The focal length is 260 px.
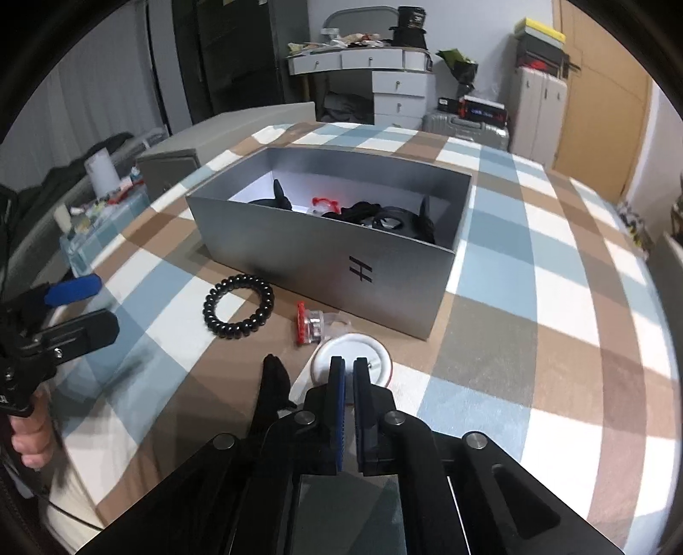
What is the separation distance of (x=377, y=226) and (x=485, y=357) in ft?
0.358

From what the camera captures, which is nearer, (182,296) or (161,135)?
(182,296)

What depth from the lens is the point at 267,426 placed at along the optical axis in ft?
0.354

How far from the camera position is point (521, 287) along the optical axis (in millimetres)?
167

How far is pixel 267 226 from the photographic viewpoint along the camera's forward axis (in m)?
0.136

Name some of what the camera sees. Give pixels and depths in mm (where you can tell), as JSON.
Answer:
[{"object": "white badge", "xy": [356, 355]}, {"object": "checked table", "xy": [534, 299], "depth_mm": 159}, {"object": "grey box", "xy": [325, 252], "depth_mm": 130}]

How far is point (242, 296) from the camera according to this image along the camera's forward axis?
17.3cm

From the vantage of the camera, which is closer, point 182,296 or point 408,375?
point 408,375

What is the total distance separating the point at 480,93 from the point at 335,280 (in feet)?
5.680

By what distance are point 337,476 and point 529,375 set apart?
11.9cm

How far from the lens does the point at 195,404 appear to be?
122 millimetres

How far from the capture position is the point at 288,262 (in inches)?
5.95

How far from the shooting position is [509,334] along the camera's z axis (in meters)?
0.142

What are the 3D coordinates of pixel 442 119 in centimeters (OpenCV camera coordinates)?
(47.8, -90.5, 105.8)

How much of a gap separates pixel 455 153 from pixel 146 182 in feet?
2.581

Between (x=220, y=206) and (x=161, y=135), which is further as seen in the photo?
(x=161, y=135)

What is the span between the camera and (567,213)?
24.2cm

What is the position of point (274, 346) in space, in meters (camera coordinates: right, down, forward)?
(-0.043, 0.029, 0.147)
